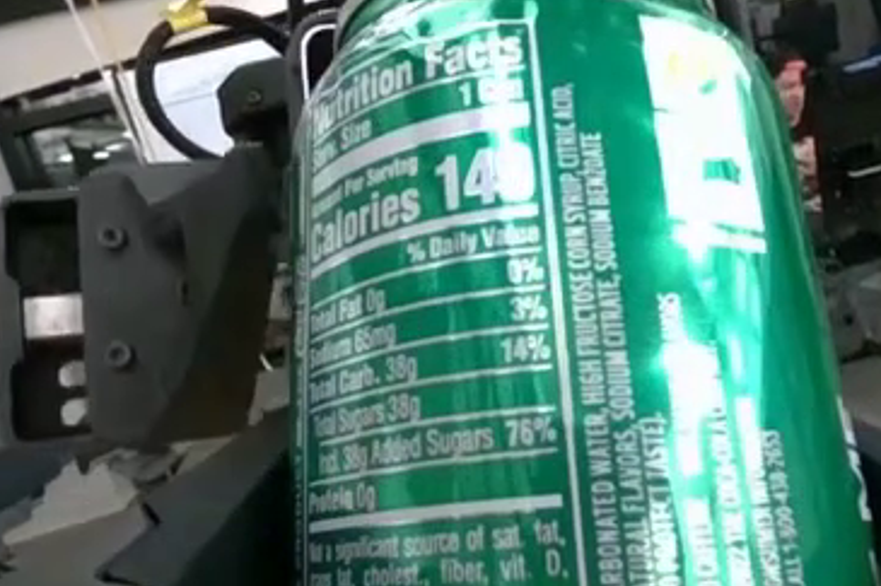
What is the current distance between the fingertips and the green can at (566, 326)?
3.9 centimeters.
